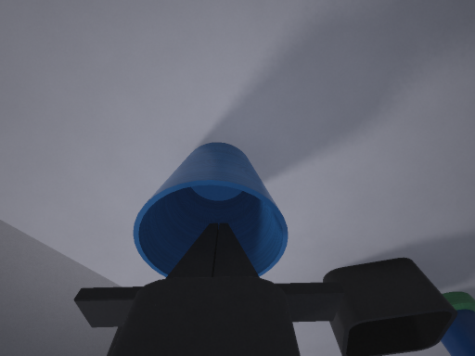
**What's the vertical misalignment between the gripper heading and the bin at (388, 299), seen in the wrist cam? Use centimeters.**
down by 13.9cm

**If the end effector should aim straight at pixel (138, 12), what in-plane move is needed? Use centimeters.**
left by 4.9cm and up by 12.6cm

**Sideways distance, fingertips to the cup at (211, 206)? Use centimeters.**
left by 1.2cm

**Compute the x-y correction (end-effector frame, no approach) needed to point the gripper at pixel (76, 73). Use centimeters.**
left by 10.2cm and up by 9.1cm

**Forward gap along the approach axis between gripper tips and the cup at (211, 206)? Use centimeters.**
5.6cm

**so is the bin at (388, 299) left of the tool tip or what**
no

**Sideways, where's pixel (184, 2) compared to the fingertips? Use centimeters.**
left by 2.0cm

